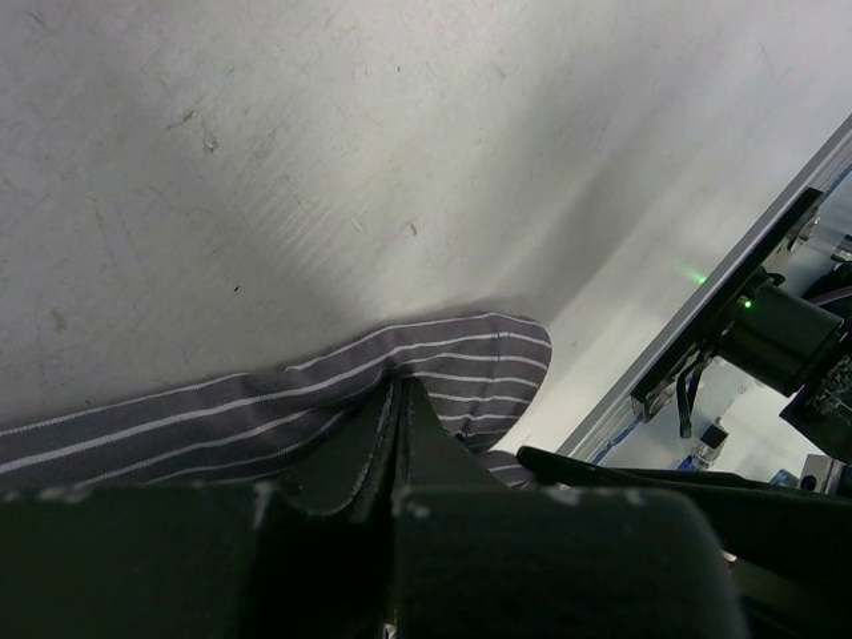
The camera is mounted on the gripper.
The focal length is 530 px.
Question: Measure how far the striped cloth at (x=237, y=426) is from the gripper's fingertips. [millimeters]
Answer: about 52mm

